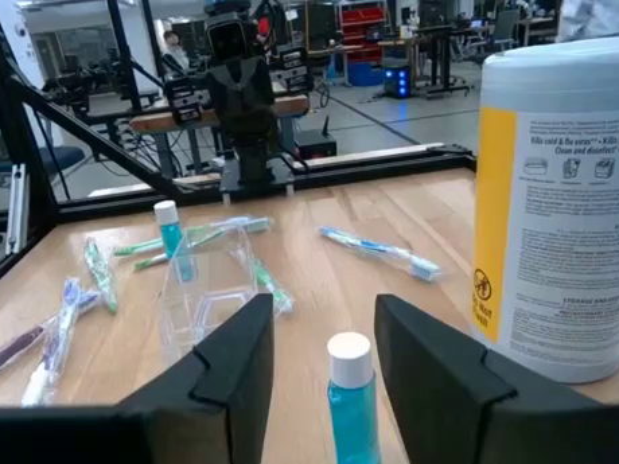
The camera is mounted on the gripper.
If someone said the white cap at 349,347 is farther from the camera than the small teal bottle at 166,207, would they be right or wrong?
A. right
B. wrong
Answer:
B
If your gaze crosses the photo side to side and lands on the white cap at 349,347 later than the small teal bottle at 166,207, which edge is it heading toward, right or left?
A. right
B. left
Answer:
A
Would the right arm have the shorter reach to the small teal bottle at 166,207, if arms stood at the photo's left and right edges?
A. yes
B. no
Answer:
B
